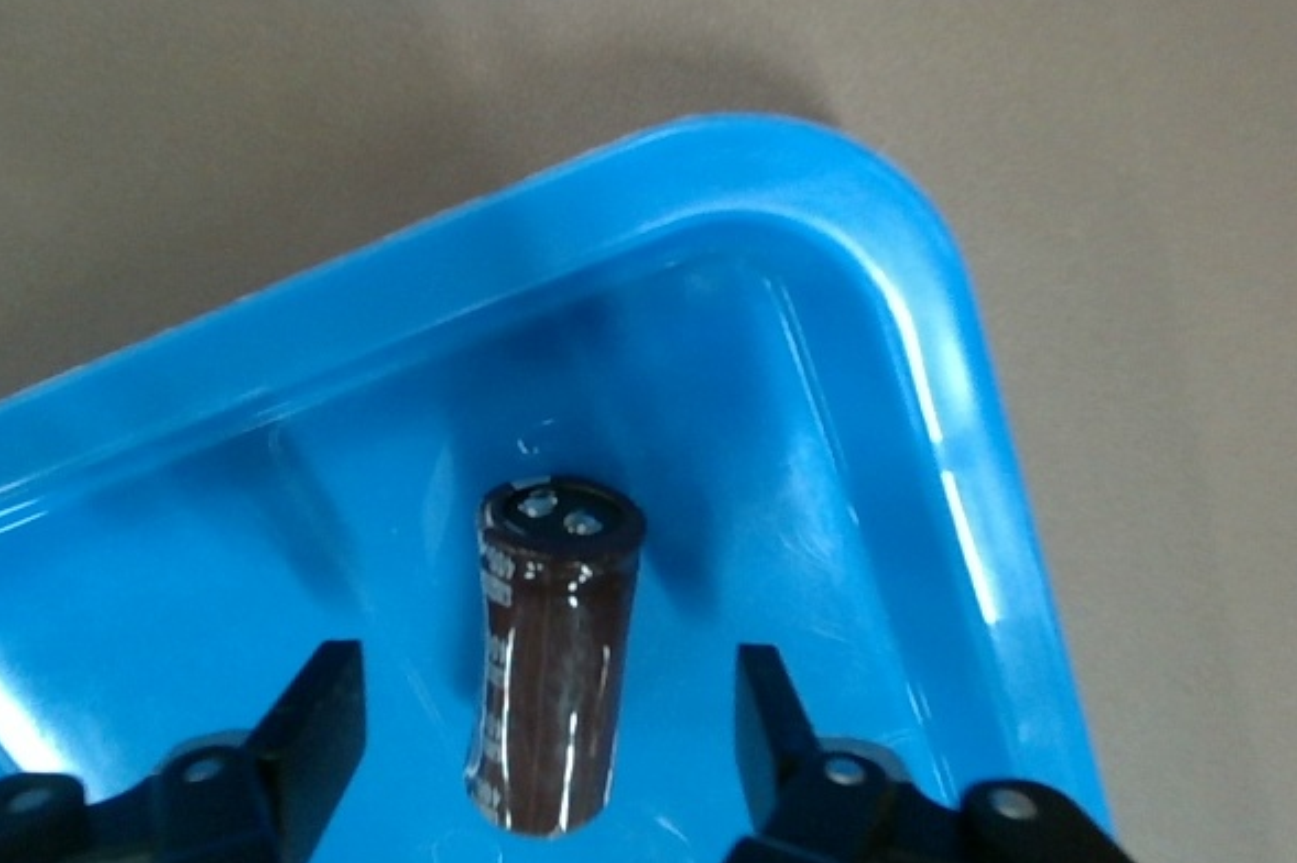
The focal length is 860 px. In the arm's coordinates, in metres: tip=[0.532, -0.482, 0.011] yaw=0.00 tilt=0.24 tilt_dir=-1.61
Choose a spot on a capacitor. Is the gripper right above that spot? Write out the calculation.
Capacitor: pixel (549, 652)
Spot straight below the gripper: (548, 708)
Error right in the picture ≈ 0.002 m
Error up in the picture ≈ 0.023 m
Picture right, in the arm's axes = (cos(yaw), sin(yaw)) = (cos(0.00), sin(0.00)) = (1.000, 0.000)
Picture up, in the arm's axes = (-sin(yaw), cos(yaw)) = (0.000, 1.000)
Move = error right · picture right + error up · picture up = 0.002 · (1.000, 0.000) + 0.023 · (0.000, 1.000) = (0.002, 0.023) m
New position = tip + move = (0.532, -0.482) + (0.002, 0.023) = (0.534, -0.459) m
Length of the move = √(0.002² + 0.023²) = 0.023 m
Lined up (within 0.02 m)? 0.023 ≥ 0.02, so no
